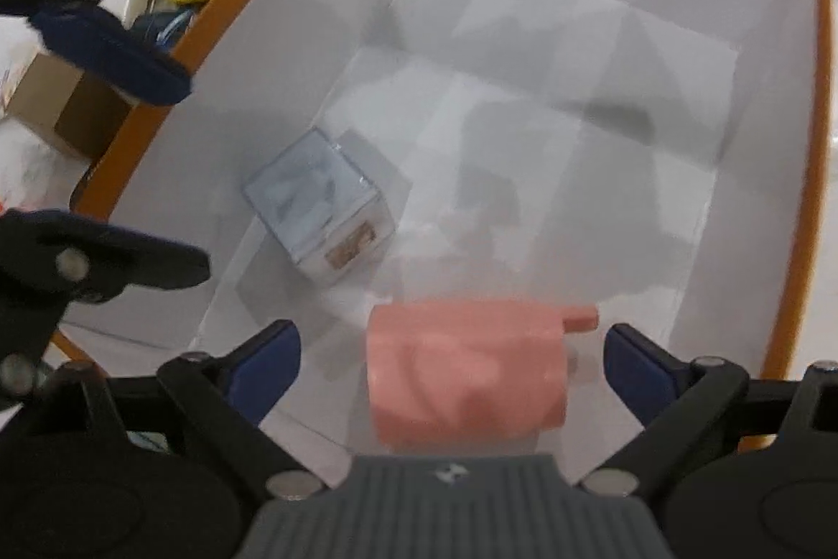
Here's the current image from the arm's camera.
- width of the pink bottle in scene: 7.1 cm.
